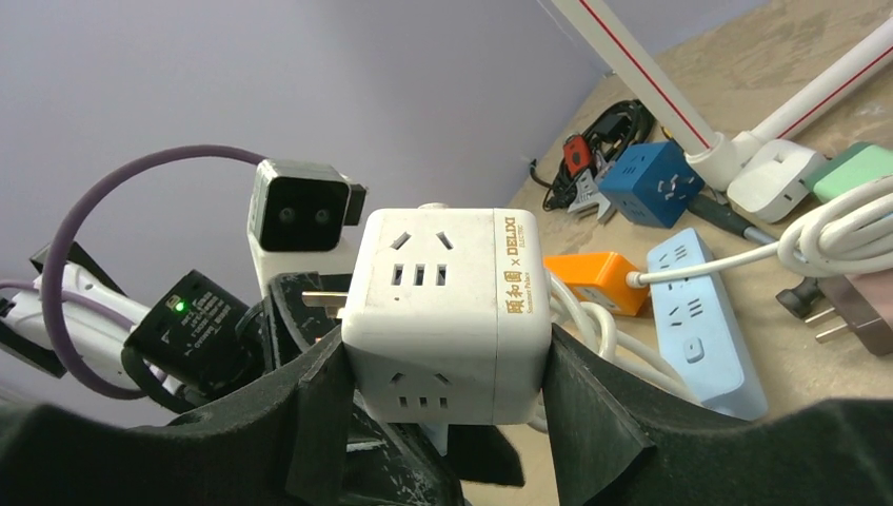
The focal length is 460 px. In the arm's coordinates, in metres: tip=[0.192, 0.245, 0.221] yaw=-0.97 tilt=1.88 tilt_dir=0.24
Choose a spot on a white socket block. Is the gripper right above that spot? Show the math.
White socket block: at (444, 318)
Where the gripper would land: (448, 339)
Error right in the picture ≈ 0.014 m
Error up in the picture ≈ -0.022 m, ignoring height (the point only appears above the landing spot because of the viewpoint)
Picture right, in the arm's axes = (cos(yaw), sin(yaw)) = (cos(-0.97), sin(-0.97)) = (0.565, -0.825)
Picture up, in the arm's axes = (-sin(yaw), cos(yaw)) = (0.825, 0.565)
Move = error right × picture right + error up × picture up = 0.014 × (0.565, -0.825) + (-0.022) × (0.825, 0.565) = (-0.010, -0.024) m
Goal = tip + move = (0.192, 0.245) + (-0.010, -0.024) = (0.182, 0.221) m
Distance to move = √((-0.010)² + (-0.024)²) = 0.026 m
Lined up (within 0.02 m)? 0.026 ≥ 0.02, so no
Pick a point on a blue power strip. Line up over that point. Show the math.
Blue power strip: at (698, 332)
Where the gripper would land: (448, 339)
Error right in the picture ≈ 0.058 m
Error up in the picture ≈ 0.127 m
Picture right, in the arm's axes = (cos(yaw), sin(yaw)) = (cos(-0.97), sin(-0.97)) = (0.565, -0.825)
Picture up, in the arm's axes = (-sin(yaw), cos(yaw)) = (0.825, 0.565)
Move = error right × picture right + error up × picture up = 0.058 × (0.565, -0.825) + 0.127 × (0.825, 0.565) = (0.138, 0.024) m
Goal = tip + move = (0.192, 0.245) + (0.138, 0.024) = (0.330, 0.269) m
Distance to move = √(0.138² + 0.024²) = 0.140 m
Already lined up (within 0.02 m)? 0.140 ≥ 0.02, so no
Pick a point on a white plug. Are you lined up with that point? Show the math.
White plug: at (767, 189)
Where the gripper would land: (448, 339)
Error right in the picture ≈ 0.164 m
Error up in the picture ≈ 0.193 m
Picture right, in the arm's axes = (cos(yaw), sin(yaw)) = (cos(-0.97), sin(-0.97)) = (0.565, -0.825)
Picture up, in the arm's axes = (-sin(yaw), cos(yaw)) = (0.825, 0.565)
Move = error right × picture right + error up × picture up = 0.164 × (0.565, -0.825) + 0.193 × (0.825, 0.565) = (0.252, -0.026) m
Goal = tip + move = (0.192, 0.245) + (0.252, -0.026) = (0.444, 0.219) m
Distance to move = √(0.252² + (-0.026)²) = 0.253 m
Lined up (within 0.02 m)? 0.253 ≥ 0.02, so no
